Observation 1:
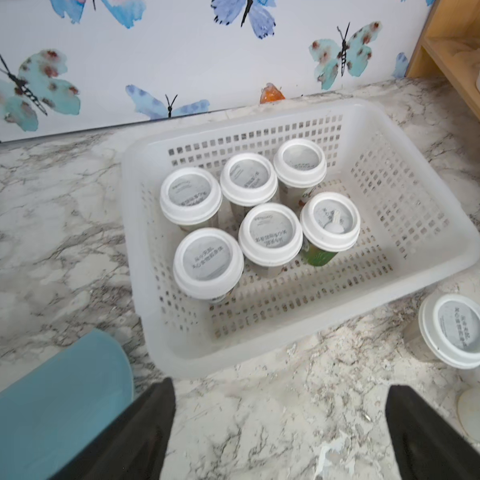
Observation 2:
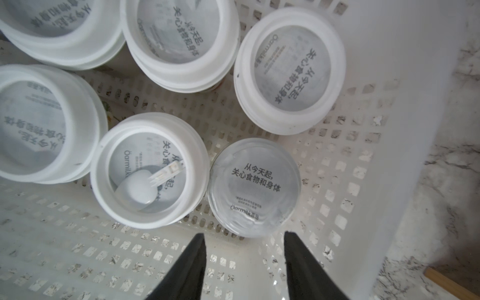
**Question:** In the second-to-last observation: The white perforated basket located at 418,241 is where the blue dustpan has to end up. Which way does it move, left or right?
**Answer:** right

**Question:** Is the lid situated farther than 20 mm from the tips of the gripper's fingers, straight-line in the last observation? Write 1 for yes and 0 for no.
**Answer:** 1

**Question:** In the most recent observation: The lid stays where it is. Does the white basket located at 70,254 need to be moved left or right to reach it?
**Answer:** right

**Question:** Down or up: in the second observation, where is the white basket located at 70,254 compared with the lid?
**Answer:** down

